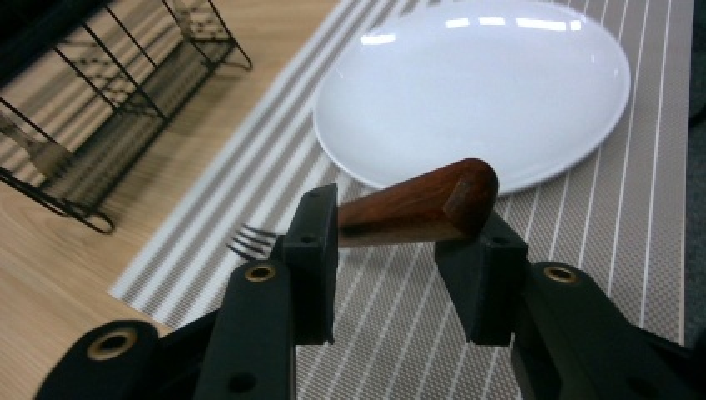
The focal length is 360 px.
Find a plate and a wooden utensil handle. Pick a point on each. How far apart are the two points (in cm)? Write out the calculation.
Plate: pixel (488, 80), depth ≈ 25.8 cm
Wooden utensil handle: pixel (435, 207), depth ≈ 8.0 cm
Gap in the image plane ≈ 11.8 cm
Depth gap = 25.8 − 8.0 = 17.8 cm
Distance = √(gap in the image plane² + depth gap²) = √(11.8² + 17.8²) = 21.4 cm
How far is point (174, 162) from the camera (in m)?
0.31
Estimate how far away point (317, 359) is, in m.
0.18
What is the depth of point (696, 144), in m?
0.19
